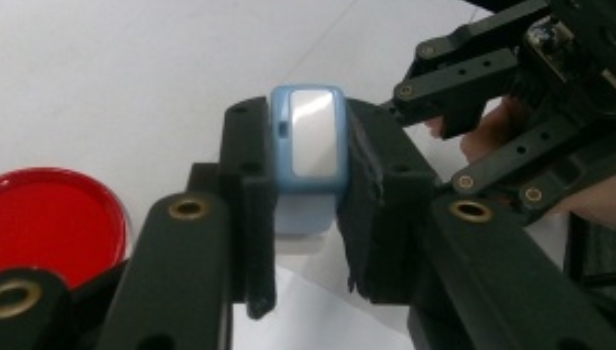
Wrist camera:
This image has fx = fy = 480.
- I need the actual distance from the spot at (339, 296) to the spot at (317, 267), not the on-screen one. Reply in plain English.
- I'd say 0.02 m.
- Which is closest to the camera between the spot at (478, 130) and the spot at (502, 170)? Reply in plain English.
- The spot at (502, 170), by the look of it.
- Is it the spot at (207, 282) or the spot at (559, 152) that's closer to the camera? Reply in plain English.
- The spot at (207, 282) is nearer.
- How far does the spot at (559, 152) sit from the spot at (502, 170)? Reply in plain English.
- Around 0.02 m, point to point.
